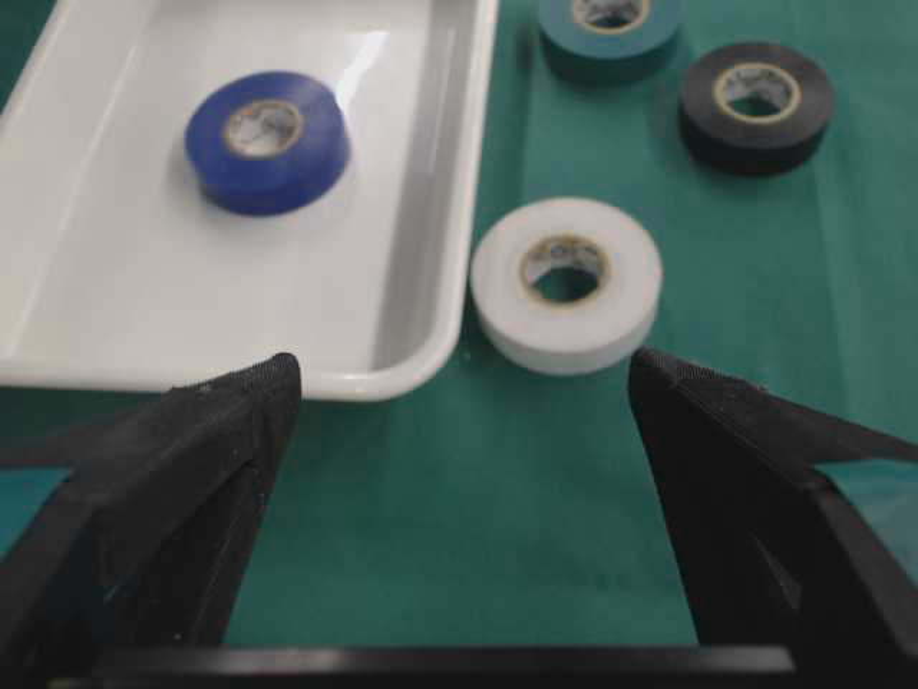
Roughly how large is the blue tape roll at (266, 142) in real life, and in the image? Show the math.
True span ≈ 7.2 cm
Edges: (198, 175), (340, 111)
Span in pixels = sqrt((340 - 198)^2 + (175 - 111)^2) = 156 px
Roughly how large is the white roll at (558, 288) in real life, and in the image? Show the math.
True span ≈ 7.5 cm
Edges: (478, 309), (660, 263)
Span in pixels = sqrt((660 - 478)^2 + (309 - 263)^2) = 188 px
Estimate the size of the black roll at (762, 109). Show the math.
True span ≈ 6.5 cm
Edges: (680, 109), (832, 109)
Span in pixels = 832 - 680 = 152 px
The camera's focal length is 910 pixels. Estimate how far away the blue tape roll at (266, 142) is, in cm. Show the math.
Depth = focal length * true span / span in pixels = 910 * 7.2 / 156 = 42.0 cm
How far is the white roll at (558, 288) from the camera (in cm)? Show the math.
Depth = focal length * true span / span in pixels = 910 * 7.5 / 188 = 36.3 cm
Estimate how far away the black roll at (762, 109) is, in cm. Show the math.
Depth = focal length * true span / span in pixels = 910 * 6.5 / 152 = 38.9 cm
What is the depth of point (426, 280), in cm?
38.3
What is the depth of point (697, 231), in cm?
39.3
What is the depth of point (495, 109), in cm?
44.4
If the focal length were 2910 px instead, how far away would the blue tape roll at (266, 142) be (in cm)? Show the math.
Depth = focal length * true span / span in pixels = 2910 * 7.2 / 156 = 134.3 cm
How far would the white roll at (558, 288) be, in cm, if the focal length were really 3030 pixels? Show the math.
Depth = focal length * true span / span in pixels = 3030 * 7.5 / 188 = 120.9 cm
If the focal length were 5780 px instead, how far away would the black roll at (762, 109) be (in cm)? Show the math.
Depth = focal length * true span / span in pixels = 5780 * 6.5 / 152 = 247.2 cm
